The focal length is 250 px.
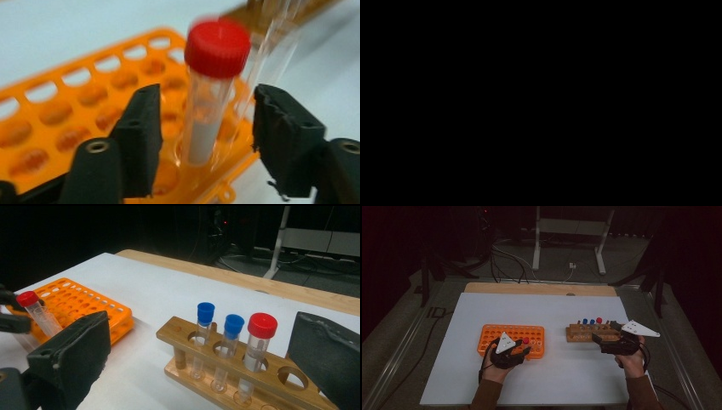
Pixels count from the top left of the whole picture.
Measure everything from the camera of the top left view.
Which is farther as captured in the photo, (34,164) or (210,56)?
(34,164)

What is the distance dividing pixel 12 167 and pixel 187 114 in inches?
3.57

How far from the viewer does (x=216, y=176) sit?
0.126m

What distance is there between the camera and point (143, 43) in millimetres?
194

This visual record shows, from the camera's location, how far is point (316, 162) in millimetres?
72

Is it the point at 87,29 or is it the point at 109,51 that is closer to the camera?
the point at 109,51

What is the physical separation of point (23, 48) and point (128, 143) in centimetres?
24.0

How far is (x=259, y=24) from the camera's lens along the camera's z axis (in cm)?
27.6

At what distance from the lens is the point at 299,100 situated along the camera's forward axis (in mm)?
229

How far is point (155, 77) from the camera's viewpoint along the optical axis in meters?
0.170

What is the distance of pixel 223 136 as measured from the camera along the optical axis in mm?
140

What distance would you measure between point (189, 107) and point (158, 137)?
1.6 centimetres

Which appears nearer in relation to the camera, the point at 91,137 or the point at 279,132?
the point at 279,132

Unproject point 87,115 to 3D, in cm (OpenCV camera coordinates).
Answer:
(-5.3, 0.8, 14.5)

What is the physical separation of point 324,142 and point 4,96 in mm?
166

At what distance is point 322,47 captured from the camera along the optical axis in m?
0.288

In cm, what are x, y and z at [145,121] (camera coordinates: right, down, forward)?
(-1.1, 0.6, 7.7)
